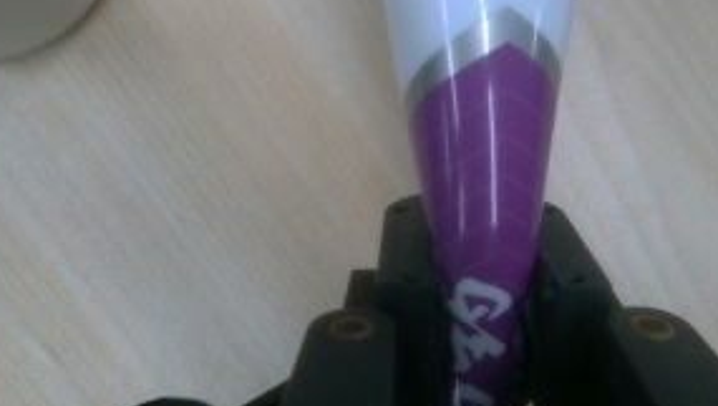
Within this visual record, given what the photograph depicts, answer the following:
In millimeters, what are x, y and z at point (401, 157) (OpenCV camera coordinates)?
(11, -12, 139)

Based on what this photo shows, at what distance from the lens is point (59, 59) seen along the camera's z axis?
14.4 centimetres

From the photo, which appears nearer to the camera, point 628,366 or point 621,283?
point 628,366

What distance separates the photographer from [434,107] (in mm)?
76

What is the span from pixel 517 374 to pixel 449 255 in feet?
0.068

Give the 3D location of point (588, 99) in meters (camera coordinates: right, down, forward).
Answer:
(0.058, -0.026, 0.134)

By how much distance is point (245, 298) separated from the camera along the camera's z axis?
0.480 ft

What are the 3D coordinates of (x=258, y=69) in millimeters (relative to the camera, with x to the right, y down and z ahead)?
(-25, -33, 140)

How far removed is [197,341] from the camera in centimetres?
14.8

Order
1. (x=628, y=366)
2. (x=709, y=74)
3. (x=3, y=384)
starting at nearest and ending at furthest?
1. (x=628, y=366)
2. (x=709, y=74)
3. (x=3, y=384)

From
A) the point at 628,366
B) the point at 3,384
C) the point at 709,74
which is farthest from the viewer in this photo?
the point at 3,384

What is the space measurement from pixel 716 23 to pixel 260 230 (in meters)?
0.128

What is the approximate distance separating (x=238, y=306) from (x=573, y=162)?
0.094m

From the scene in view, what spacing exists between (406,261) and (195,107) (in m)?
0.085

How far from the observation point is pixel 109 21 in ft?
0.465

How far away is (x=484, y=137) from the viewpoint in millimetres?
74

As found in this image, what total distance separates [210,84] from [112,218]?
43 mm

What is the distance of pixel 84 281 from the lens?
0.149m

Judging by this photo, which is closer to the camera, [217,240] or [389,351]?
[389,351]

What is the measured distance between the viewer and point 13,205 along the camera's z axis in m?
0.149

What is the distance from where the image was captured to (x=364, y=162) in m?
0.140

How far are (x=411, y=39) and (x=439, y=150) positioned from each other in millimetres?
16

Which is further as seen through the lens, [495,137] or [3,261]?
[3,261]
